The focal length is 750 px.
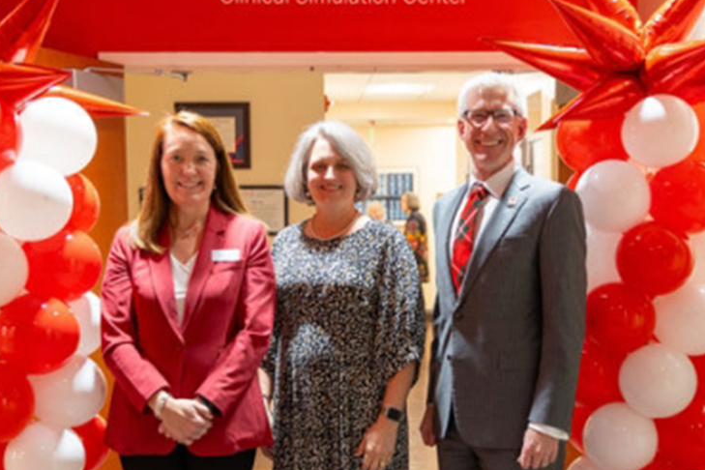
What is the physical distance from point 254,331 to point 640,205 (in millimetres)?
1133

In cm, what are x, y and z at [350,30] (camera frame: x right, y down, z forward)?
(-1, -82, 301)

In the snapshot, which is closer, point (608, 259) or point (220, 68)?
point (608, 259)

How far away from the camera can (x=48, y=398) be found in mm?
2100

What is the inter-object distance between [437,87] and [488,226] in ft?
22.6

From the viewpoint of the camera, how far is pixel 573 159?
2.33 m

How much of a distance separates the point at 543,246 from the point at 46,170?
1336 mm

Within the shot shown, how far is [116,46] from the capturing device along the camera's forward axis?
2.95 m

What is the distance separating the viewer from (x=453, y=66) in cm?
310

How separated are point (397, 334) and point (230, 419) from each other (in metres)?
0.50

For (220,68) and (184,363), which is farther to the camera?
(220,68)

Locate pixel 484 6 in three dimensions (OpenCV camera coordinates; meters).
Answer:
(0.53, -0.92, 3.04)

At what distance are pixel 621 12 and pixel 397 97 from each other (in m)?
7.19

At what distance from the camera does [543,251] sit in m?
1.93

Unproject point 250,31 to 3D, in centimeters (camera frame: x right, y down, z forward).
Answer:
(-41, -81, 297)

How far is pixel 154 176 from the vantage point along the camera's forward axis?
211cm

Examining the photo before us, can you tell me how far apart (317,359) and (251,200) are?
325 cm

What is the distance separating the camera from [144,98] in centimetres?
511

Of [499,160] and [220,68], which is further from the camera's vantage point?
[220,68]

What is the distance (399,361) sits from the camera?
81.1 inches

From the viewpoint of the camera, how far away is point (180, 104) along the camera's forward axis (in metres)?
5.12
